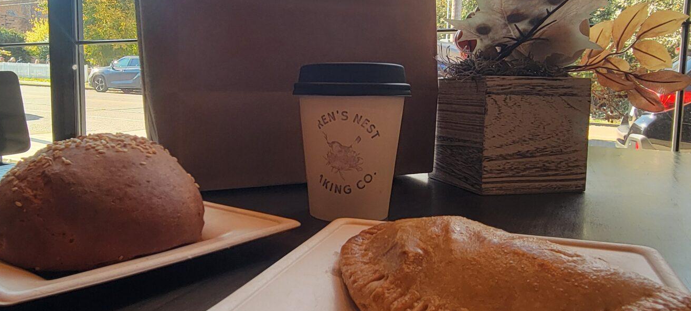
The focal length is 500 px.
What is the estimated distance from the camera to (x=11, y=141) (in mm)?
1219

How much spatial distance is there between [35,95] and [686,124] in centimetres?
285

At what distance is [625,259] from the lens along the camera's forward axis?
14.8 inches

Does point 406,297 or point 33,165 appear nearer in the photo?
point 406,297

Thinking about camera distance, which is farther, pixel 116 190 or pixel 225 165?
pixel 225 165

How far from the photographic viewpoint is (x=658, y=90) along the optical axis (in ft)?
2.47

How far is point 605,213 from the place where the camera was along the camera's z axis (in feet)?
2.02

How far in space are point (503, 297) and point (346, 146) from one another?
28cm

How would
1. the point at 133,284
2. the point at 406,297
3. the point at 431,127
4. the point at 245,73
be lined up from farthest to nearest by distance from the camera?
1. the point at 431,127
2. the point at 245,73
3. the point at 133,284
4. the point at 406,297

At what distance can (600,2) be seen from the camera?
2.10 feet

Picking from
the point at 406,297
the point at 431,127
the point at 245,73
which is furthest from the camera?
the point at 431,127

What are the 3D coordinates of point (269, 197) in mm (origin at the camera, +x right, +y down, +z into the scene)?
(-105, 56, 654)

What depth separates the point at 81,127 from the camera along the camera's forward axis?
2.36 meters

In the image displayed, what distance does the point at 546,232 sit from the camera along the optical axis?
511 mm

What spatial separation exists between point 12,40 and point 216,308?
117 inches

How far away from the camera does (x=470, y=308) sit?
0.88 ft

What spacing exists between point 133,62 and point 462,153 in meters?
1.86

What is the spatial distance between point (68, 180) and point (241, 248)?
0.15m

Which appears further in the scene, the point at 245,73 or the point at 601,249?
the point at 245,73

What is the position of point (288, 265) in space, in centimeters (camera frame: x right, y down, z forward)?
(-4, 7, 32)

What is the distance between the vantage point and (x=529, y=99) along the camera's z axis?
0.70 meters

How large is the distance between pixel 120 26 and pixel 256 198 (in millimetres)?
2000

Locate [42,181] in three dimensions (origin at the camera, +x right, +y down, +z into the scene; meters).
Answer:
(-0.24, 0.02, 0.37)
